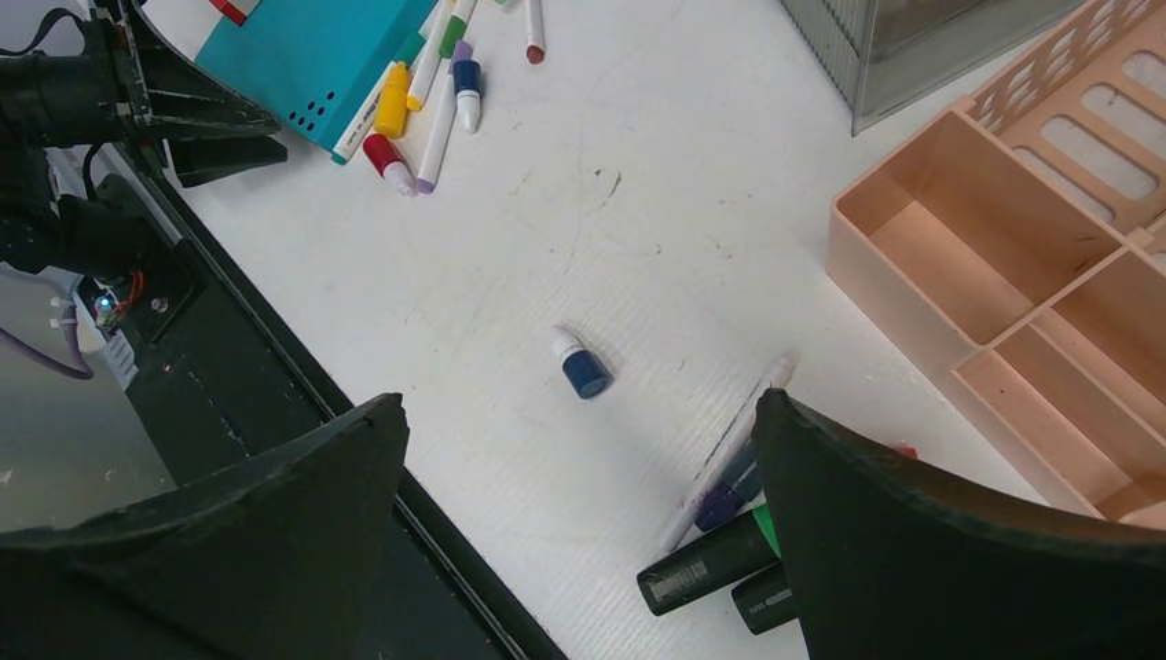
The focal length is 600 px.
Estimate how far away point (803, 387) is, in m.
0.322
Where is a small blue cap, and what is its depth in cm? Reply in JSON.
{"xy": [589, 377], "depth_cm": 34.3}
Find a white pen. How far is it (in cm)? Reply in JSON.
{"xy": [778, 371], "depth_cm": 32.2}
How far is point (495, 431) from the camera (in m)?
0.378
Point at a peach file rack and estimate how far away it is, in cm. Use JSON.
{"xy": [997, 230], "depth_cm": 27.5}
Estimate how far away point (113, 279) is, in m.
0.520
